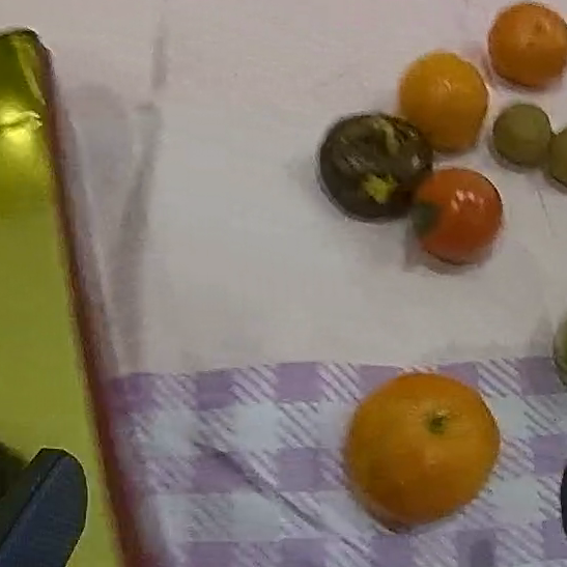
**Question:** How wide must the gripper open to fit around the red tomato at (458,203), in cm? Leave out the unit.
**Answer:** 3.0

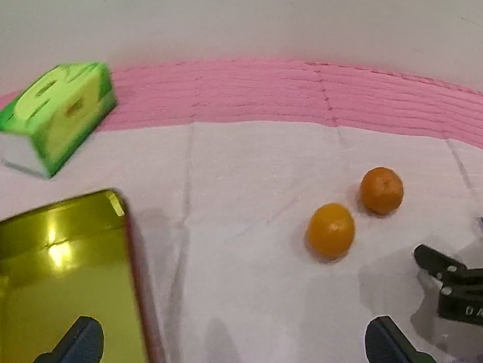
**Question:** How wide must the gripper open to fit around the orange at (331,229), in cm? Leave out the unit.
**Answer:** 3.3

